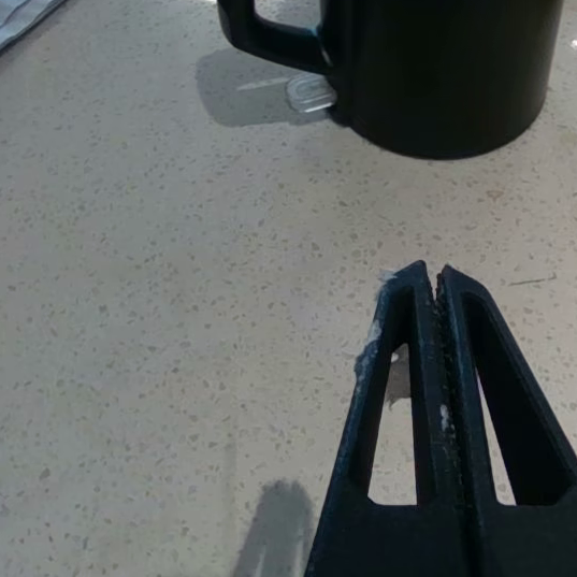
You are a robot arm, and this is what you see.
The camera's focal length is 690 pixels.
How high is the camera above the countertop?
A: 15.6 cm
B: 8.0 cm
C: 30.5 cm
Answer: C
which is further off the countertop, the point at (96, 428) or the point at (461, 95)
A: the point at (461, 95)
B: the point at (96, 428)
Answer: A
